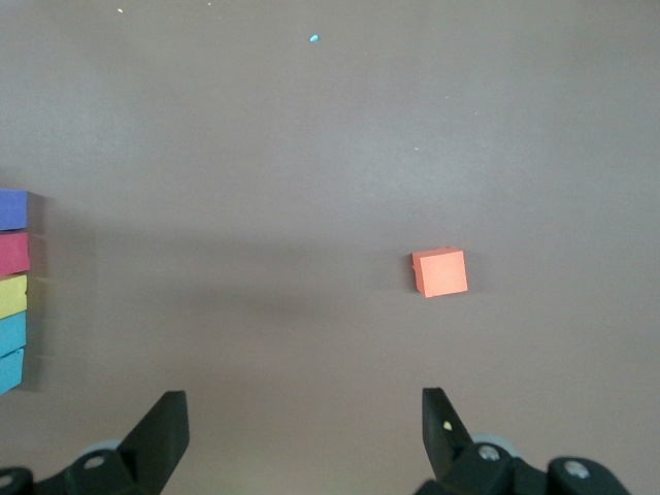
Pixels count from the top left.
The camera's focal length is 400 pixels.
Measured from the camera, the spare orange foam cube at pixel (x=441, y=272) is 56.4 centimetres away.
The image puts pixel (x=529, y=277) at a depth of 62.1 centimetres.
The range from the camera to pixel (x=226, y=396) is 65.8 centimetres.
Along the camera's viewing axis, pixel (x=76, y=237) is 63.0 centimetres out.
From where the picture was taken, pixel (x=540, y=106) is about 58.7 centimetres away.
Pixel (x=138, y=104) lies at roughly 60.0 centimetres from the camera.
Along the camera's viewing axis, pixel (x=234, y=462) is 67.3 centimetres out.
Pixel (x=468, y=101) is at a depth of 58.9 centimetres.
